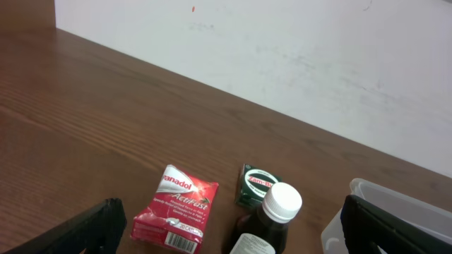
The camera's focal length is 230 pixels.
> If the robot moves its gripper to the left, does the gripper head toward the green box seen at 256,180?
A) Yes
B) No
B
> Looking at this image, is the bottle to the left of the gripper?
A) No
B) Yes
A
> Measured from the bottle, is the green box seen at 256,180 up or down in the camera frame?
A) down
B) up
B
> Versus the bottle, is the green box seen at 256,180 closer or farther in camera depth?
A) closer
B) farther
B
